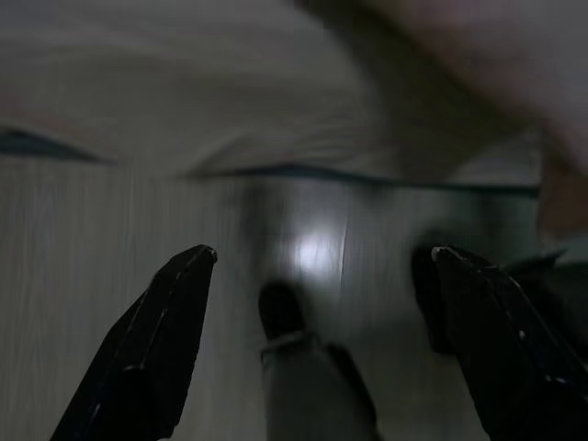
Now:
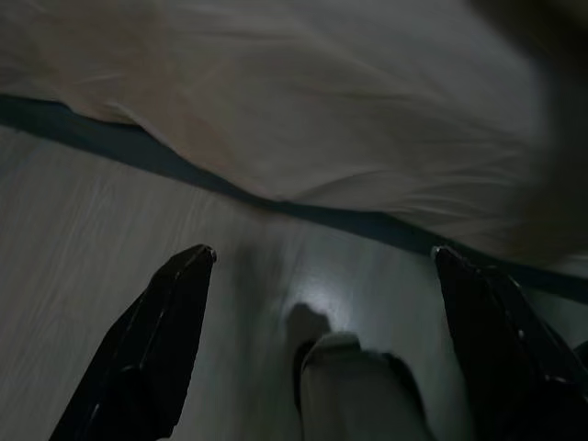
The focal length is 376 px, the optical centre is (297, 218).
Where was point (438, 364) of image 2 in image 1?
[394, 273]
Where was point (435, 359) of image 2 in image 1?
[391, 270]
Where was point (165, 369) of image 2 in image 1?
on the gripper
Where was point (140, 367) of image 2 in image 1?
on the gripper
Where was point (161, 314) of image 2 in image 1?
on the gripper
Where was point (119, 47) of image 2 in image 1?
out of view
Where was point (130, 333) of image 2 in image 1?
on the gripper
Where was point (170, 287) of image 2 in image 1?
on the gripper
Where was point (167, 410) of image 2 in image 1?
on the gripper
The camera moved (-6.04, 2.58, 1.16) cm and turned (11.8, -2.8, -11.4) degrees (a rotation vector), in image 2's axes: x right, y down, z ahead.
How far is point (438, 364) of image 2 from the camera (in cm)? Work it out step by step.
In image 1: (394, 273)
Lens distortion: small
With the camera's turn undone = (394, 273) rotated by (-11.8, 2.8, 11.4) degrees = (398, 379)
Disparity in x = 398 - 438 = -40 px
Pixels from centre = 398 - 297 = 101 px
Depth = (focal length * move right - pixels from centre * move ahead) / disparity = (376 * (-6.04) - 101 * 1.16) / (-40) = (-2271.04 - 117.16) / (-40) = -2388.2 / (-40) = 59.7 cm
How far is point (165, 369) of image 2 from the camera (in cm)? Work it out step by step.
In image 1: it moves with the camera, so can't triangulate
Estimated depth: about 7.4 cm
